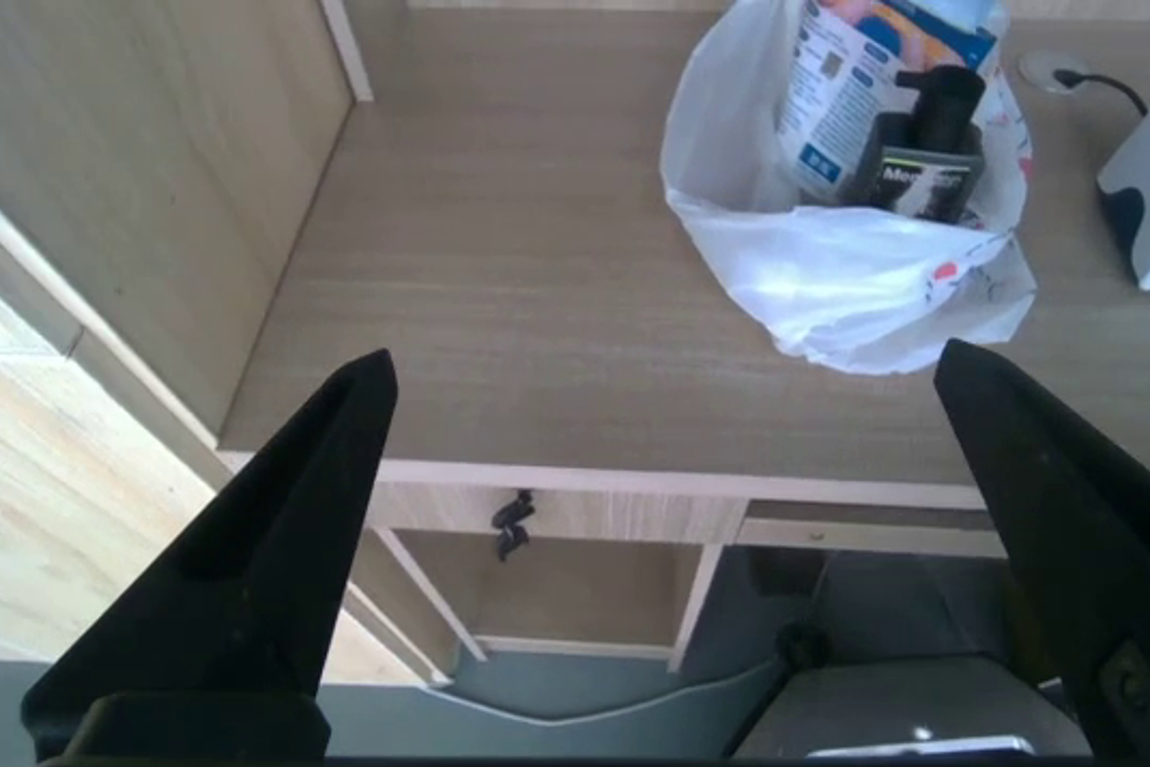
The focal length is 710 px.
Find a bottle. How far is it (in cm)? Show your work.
Position in the image: (921, 168)
Opposite edges: (874, 122), (983, 167)
Size in pixels = sqrt((983 - 874)^2 + (167 - 122)^2) = 118 px
Physical size: about 6.6 cm
Depth = focal length * physical size / size in pixels = 710 * 6.6 / 118 = 39.7 cm
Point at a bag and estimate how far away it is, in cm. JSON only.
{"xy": [867, 282], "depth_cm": 38.9}
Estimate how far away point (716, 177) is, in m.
0.496
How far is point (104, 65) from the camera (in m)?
0.311
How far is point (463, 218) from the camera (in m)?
0.510
